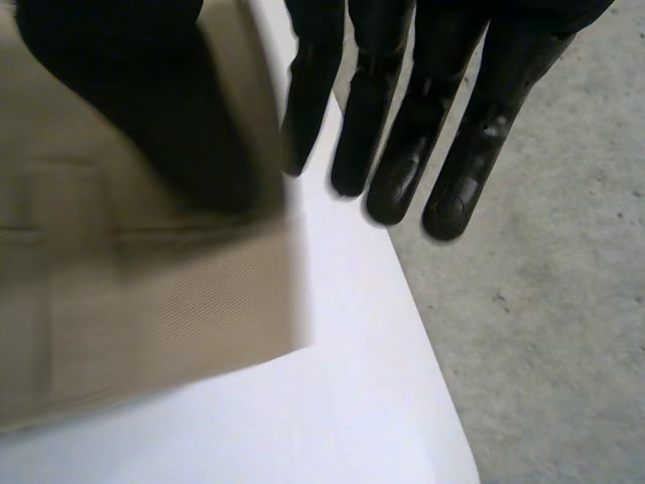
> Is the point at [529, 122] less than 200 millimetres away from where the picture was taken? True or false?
False.
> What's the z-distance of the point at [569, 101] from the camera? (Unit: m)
0.459 metres.
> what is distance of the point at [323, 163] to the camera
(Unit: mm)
459 millimetres.
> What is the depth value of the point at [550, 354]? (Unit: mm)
491 millimetres.
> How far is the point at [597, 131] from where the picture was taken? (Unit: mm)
450 millimetres.
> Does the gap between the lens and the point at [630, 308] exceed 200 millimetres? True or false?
True.
